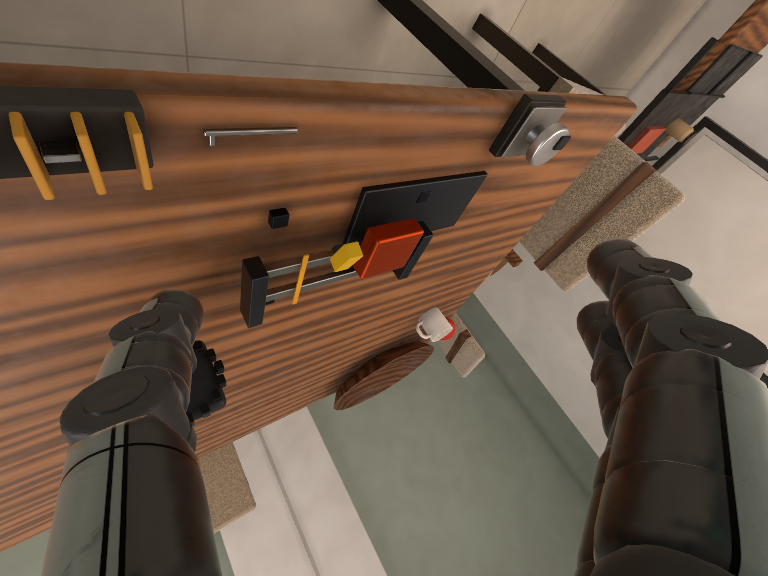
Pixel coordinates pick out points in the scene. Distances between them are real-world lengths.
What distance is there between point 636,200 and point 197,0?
4.194 ft

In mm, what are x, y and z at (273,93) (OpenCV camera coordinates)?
(-104, -183, 342)

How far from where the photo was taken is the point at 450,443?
3709mm

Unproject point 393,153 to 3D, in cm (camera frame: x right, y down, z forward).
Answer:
(1.3, -17.7, 47.9)

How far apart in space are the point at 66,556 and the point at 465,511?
3.98 m

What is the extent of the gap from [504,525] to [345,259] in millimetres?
3896

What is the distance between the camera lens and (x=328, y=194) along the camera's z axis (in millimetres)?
477

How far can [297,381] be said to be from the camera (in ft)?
3.46

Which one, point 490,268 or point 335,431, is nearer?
point 490,268

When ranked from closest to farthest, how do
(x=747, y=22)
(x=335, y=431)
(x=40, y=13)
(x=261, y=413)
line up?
(x=40, y=13) → (x=261, y=413) → (x=747, y=22) → (x=335, y=431)

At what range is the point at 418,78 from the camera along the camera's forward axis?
1.41m

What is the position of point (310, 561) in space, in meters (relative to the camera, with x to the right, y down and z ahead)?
(-0.545, 2.030, 2.697)

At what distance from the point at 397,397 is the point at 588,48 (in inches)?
126.13

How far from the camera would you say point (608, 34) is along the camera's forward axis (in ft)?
5.93

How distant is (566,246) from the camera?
1.23m

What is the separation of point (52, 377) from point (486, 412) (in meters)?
4.11

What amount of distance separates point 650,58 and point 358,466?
12.140 feet

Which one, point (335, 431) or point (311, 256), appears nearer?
point (311, 256)

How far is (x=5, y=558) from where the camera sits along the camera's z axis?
2300mm

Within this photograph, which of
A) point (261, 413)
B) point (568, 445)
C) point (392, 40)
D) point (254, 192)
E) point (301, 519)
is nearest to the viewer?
point (254, 192)

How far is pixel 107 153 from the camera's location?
273 millimetres

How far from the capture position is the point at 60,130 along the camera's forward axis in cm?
24.6

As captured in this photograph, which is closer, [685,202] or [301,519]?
[685,202]
